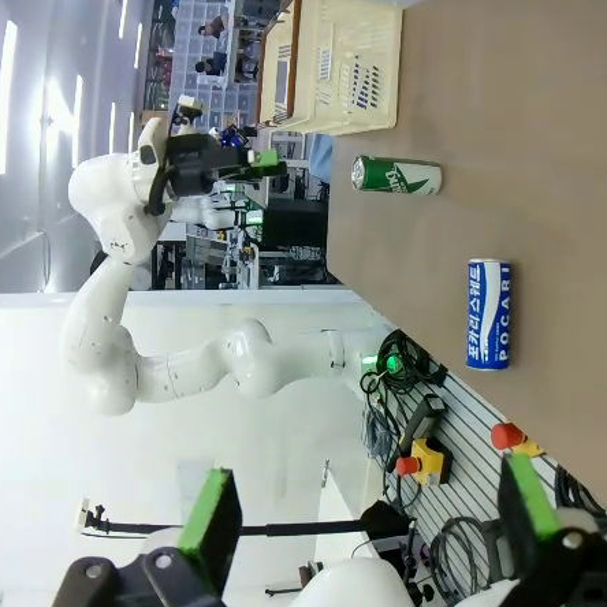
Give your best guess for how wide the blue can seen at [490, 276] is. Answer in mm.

Approximately 52mm.

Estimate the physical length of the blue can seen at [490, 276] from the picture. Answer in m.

I'd say 0.129m.

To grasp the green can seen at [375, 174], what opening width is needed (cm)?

5.1cm or so.

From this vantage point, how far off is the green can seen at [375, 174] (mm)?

The camera is 710mm from the green can seen at [375, 174].

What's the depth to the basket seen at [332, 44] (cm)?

I'd say 78.5cm.

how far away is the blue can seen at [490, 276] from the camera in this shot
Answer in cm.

Its depth is about 56.2cm.

